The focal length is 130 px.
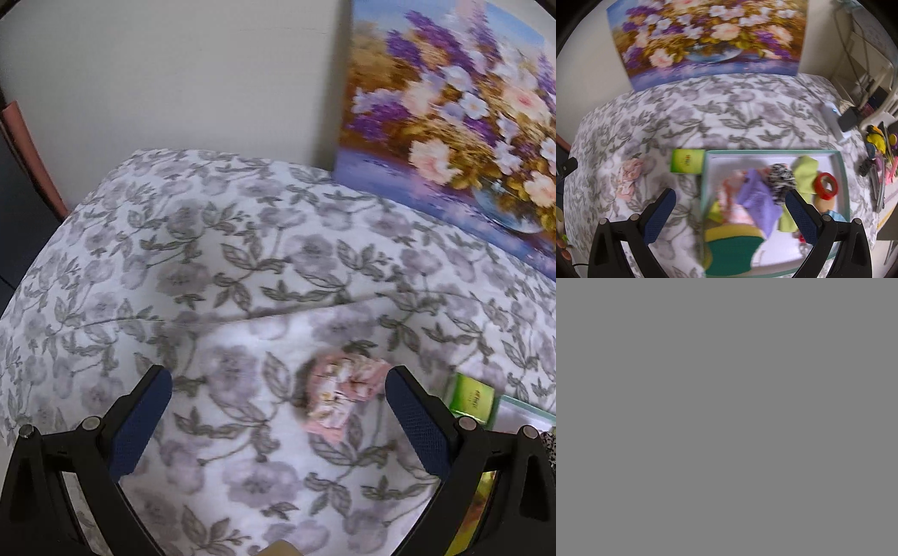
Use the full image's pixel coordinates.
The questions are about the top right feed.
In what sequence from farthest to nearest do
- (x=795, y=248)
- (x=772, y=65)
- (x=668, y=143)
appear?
(x=772, y=65), (x=668, y=143), (x=795, y=248)

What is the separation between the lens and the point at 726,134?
27.4 centimetres

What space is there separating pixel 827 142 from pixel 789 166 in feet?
0.464

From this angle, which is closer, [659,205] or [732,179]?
[659,205]

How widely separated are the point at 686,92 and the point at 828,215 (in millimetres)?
394

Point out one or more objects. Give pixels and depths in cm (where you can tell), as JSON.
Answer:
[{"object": "lime cloth", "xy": [805, 173], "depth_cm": 21.8}, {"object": "red tape roll", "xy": [826, 185]}, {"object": "black-and-white scrunchie", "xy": [780, 176], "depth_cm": 16.0}, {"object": "green box", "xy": [686, 161], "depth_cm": 22.7}, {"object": "flower painting", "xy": [705, 38], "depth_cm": 26.0}, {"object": "teal-rimmed white tray", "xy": [841, 171], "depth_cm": 21.0}]

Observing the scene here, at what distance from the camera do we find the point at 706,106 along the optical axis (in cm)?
30.1

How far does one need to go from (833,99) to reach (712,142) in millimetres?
441

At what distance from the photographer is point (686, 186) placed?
0.761 feet

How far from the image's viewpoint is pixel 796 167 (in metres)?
0.226

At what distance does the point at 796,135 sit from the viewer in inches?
10.66

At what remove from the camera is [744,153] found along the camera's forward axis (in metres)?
0.235

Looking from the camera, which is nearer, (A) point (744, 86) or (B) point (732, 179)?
(B) point (732, 179)

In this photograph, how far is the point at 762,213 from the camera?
160 mm

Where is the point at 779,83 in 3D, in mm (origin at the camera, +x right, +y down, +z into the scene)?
(154, -206, 345)

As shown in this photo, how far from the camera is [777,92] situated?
0.325 metres

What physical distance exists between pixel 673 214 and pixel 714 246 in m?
0.122

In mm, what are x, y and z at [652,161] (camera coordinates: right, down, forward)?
(-169, 24, 254)
